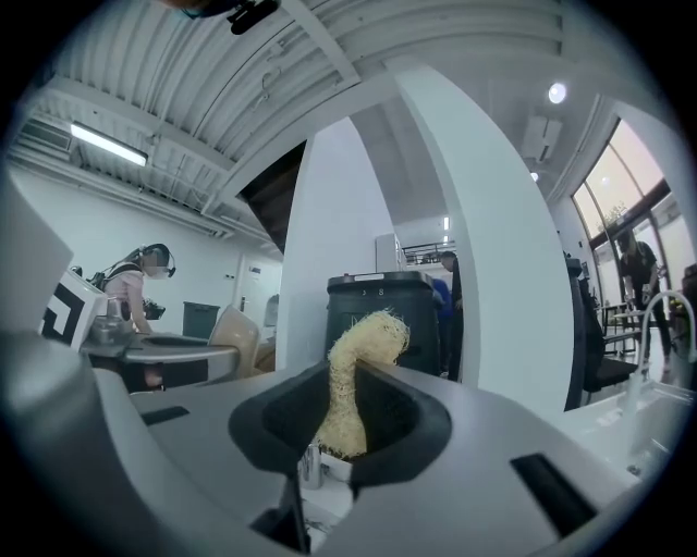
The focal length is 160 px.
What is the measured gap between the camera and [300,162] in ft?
4.93

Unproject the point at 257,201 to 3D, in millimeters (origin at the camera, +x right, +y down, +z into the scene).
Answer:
(-1226, -1126, 2048)

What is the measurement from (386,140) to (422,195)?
1610mm

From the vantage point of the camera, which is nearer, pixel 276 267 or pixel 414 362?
pixel 414 362

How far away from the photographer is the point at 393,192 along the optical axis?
3411 millimetres

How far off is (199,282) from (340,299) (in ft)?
9.85

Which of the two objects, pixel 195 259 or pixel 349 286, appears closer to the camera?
pixel 349 286

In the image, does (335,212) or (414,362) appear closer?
(414,362)

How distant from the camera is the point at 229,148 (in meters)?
1.34

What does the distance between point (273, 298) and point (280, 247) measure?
901 mm

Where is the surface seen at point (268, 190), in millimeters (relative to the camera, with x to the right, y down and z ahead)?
(-977, -1168, 1865)

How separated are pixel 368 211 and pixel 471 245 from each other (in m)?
1.95

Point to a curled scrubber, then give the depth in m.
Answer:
[343, 383], 0.101 m

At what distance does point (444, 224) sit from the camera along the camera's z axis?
422.6 centimetres

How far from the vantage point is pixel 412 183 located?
10.222 ft

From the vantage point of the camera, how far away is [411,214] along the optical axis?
4.06m

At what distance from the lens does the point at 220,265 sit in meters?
2.75

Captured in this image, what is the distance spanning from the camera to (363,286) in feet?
2.38
